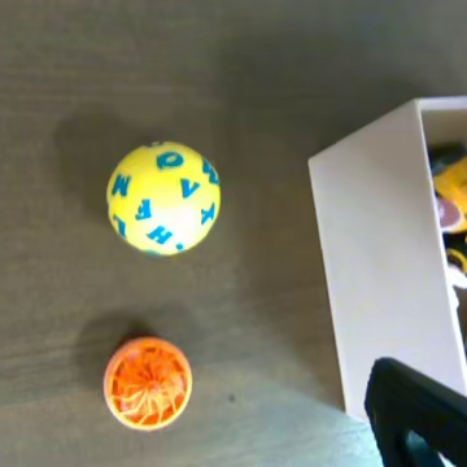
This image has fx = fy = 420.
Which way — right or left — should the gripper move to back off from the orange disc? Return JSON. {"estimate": "right"}
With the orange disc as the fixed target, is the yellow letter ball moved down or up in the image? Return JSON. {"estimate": "down"}
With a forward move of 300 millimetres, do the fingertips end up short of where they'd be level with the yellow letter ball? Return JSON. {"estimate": false}
